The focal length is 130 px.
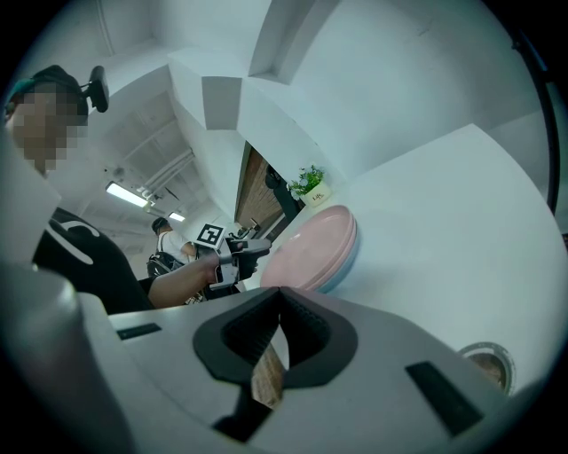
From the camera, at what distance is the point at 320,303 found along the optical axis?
0.245ft

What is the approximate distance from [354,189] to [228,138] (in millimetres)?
1210

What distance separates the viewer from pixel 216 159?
164.4cm

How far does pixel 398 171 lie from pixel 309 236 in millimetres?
315

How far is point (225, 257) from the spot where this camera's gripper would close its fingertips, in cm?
22.3

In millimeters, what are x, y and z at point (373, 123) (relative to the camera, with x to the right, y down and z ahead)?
(294, -328, 335)

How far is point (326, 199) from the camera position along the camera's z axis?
1.921 ft

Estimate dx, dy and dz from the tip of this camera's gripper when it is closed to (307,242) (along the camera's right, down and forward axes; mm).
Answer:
(74, 1, 269)

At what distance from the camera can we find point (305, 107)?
0.435 m

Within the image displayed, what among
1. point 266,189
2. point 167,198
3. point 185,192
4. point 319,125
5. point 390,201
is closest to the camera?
point 390,201

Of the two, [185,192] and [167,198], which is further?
[185,192]

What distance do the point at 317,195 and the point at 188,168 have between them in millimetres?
3611

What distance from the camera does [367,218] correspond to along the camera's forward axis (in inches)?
10.53

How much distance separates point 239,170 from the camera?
1450 mm

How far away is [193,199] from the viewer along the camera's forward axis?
4.064 meters

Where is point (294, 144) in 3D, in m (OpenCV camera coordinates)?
(0.053, -0.395, 0.622)

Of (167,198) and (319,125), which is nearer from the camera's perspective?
(319,125)

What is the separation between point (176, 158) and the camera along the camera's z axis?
6.763 ft

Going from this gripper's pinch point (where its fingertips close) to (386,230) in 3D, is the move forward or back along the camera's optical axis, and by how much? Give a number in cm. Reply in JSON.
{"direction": "forward", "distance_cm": 9.3}

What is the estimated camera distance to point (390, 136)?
1.071 feet

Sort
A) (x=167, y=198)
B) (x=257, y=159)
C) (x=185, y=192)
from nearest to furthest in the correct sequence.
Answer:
(x=257, y=159) → (x=167, y=198) → (x=185, y=192)

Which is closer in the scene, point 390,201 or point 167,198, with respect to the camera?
point 390,201

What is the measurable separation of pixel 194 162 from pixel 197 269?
136.62 inches

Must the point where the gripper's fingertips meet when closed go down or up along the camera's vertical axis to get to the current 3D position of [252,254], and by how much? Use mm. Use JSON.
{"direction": "down", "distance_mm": 31}

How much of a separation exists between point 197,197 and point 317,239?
16.171 feet

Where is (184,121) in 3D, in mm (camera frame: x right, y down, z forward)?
(-1467, -1512, 1429)

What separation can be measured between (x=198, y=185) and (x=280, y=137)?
13.994 feet
